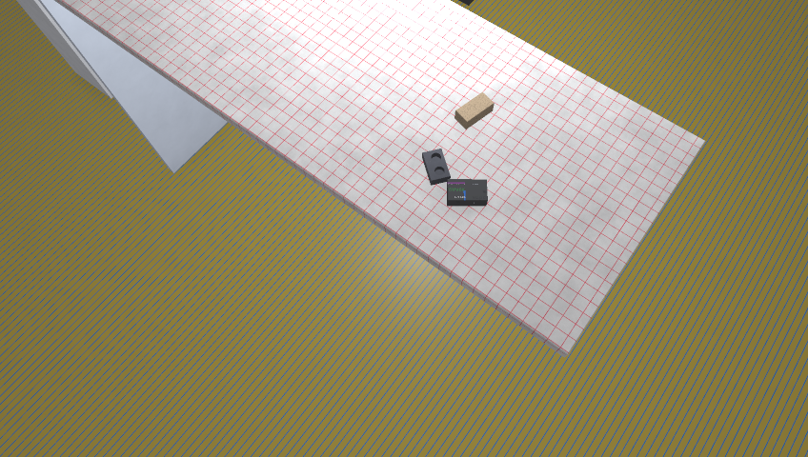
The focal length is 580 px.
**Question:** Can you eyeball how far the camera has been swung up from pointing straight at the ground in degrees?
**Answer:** 24

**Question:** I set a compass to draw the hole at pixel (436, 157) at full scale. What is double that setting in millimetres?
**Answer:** 20

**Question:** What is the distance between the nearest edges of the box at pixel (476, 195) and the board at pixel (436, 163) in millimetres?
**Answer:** 8

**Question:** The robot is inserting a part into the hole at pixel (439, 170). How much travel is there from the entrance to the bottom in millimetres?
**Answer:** 12

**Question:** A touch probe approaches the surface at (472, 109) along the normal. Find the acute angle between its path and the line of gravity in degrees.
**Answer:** 1

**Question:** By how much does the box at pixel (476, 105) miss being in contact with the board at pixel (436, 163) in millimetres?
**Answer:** 76

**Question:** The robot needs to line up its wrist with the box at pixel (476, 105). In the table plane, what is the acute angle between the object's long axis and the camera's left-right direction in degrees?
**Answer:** 38

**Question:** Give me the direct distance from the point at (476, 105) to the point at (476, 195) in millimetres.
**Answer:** 205

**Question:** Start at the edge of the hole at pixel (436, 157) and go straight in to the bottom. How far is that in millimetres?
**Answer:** 14

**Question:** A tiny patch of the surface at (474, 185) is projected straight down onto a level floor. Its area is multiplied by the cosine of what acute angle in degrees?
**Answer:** 0

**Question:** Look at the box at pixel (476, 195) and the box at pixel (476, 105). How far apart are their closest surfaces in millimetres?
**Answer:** 129

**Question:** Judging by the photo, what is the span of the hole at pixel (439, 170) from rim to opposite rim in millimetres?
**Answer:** 20

